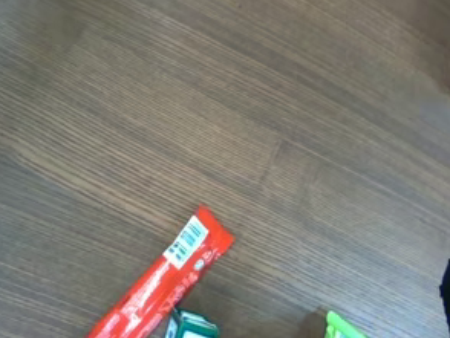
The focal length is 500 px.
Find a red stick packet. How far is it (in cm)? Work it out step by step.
Position in the image: (204, 239)
Edges: (131, 291), (161, 319)
Apparent size = sqrt((161 - 131)**2 + (319 - 291)**2) = 41 px
True size ~ 2.6 cm
Depth = focal length * true size / apparent size = 500 * 2.6 / 41 = 31.7 cm
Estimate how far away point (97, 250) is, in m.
0.315
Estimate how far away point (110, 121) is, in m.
0.331
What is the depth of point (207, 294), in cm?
33.5
